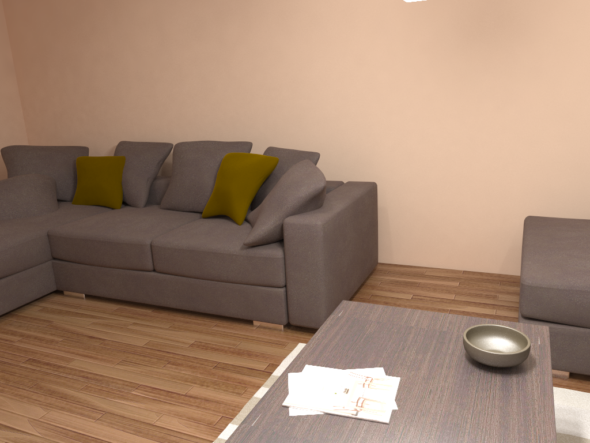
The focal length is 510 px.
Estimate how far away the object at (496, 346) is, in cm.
179.4
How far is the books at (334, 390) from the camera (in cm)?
165.6
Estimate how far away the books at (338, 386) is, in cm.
167.2
